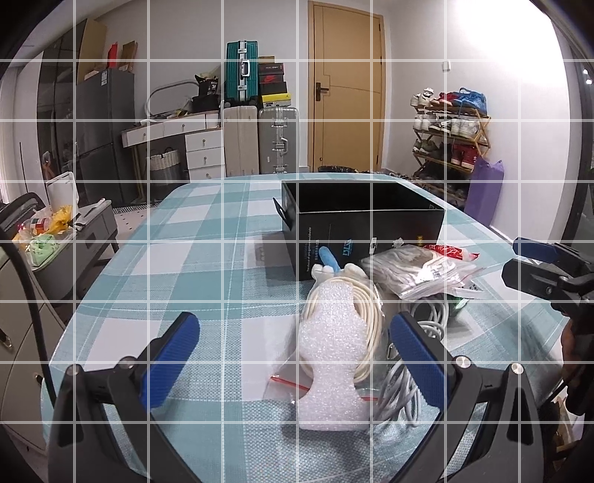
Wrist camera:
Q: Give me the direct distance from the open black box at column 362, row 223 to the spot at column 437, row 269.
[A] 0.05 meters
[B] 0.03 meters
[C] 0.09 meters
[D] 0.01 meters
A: C
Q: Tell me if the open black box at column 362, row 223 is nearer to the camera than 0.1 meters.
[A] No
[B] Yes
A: A
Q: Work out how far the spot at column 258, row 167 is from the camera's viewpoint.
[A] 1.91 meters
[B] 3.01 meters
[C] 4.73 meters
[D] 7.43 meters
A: A
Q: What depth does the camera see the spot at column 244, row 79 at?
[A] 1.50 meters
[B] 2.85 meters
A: A
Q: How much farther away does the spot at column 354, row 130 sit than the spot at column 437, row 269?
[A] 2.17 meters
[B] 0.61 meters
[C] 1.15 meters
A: A
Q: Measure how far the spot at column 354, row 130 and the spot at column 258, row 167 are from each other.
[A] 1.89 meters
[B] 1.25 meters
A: B
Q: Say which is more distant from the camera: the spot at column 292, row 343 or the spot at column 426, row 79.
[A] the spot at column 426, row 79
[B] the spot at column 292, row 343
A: A
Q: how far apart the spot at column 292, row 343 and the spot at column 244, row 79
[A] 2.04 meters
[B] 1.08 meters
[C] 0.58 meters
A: A
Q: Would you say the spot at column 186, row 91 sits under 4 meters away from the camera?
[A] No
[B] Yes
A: B
